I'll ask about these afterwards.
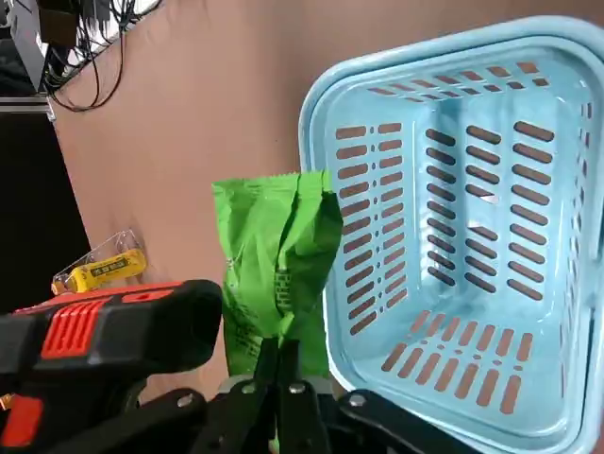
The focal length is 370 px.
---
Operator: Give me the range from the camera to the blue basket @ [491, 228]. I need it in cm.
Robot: 41.9 cm
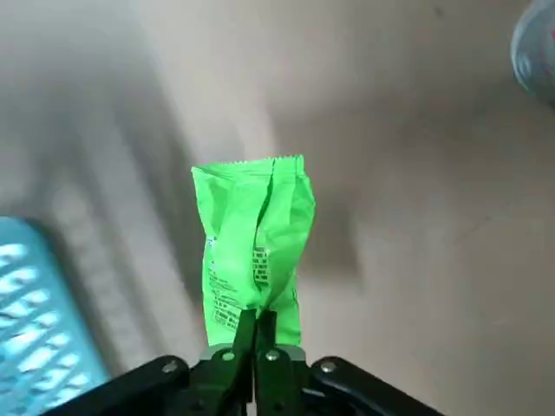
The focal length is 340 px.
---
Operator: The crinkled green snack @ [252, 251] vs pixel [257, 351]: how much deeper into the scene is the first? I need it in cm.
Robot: 2.5 cm
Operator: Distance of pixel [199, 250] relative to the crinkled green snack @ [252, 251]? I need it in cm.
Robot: 11.5 cm
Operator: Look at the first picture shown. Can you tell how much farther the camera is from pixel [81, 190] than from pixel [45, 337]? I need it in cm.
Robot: 100.3 cm
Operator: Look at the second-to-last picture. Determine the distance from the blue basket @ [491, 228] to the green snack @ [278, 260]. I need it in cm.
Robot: 36.1 cm
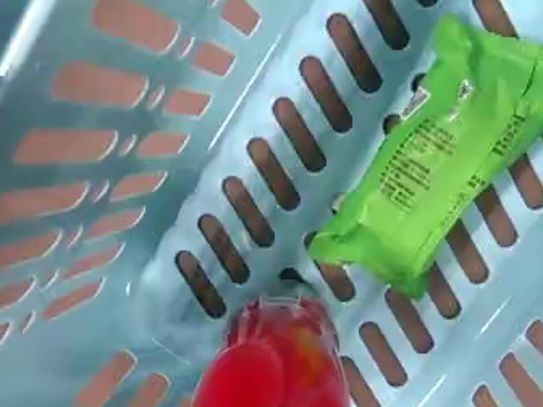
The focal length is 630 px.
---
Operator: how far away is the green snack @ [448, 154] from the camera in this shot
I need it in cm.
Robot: 25.3 cm
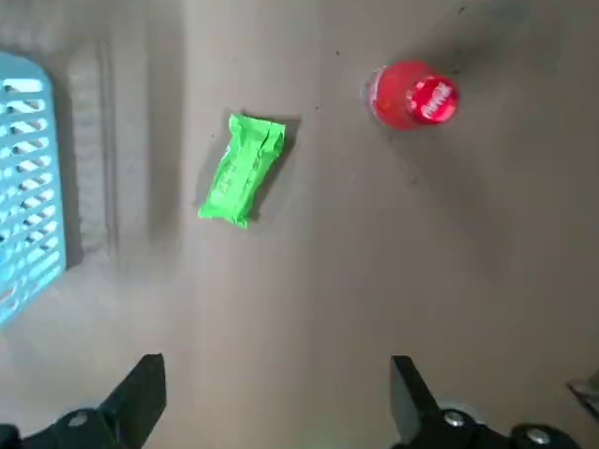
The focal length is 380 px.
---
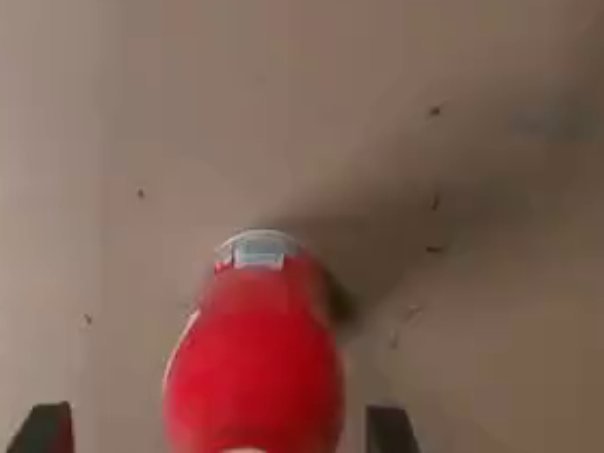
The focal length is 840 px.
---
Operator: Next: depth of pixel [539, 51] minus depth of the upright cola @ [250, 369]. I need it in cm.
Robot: 11.2 cm
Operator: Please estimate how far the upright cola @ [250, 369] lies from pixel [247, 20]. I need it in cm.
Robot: 15.9 cm
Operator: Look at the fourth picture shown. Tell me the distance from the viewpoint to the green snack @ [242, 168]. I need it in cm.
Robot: 39.1 cm
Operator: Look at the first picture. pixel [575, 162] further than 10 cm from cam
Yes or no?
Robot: yes
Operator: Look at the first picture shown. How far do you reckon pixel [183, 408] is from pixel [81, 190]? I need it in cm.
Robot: 127.0 cm
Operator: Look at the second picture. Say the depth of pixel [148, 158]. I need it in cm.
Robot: 23.0 cm
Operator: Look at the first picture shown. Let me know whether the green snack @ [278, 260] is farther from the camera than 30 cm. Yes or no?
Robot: no
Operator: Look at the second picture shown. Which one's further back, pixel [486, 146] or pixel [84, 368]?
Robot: pixel [84, 368]
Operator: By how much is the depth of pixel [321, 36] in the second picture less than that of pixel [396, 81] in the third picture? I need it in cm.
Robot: 10.1 cm
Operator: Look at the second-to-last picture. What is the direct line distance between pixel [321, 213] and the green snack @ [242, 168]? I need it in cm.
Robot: 10.5 cm
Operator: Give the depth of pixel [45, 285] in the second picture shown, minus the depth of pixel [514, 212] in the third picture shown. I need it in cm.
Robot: -4.4 cm
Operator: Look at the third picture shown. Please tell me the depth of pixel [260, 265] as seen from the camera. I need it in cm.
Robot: 30.5 cm
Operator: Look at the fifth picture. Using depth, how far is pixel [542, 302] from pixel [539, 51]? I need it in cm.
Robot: 10.1 cm
